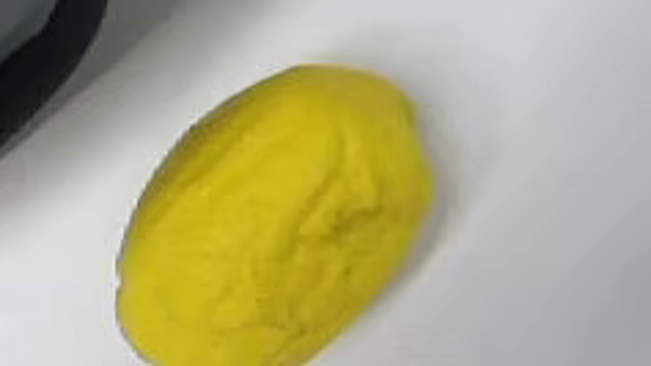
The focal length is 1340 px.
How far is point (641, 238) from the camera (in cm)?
27.0
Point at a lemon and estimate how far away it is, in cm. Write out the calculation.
Pixel: (278, 229)
Edge pixels: (142, 357), (406, 92)
Size in the image = √((406 - 142)² + (357 - 92)²) = 374 px
True size ≈ 7.0 cm
Distance from the camera = focal length · true size / size in the image = 1340 · 7.0 / 374 = 25.1 cm
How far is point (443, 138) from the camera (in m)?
0.275
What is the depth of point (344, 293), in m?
0.240
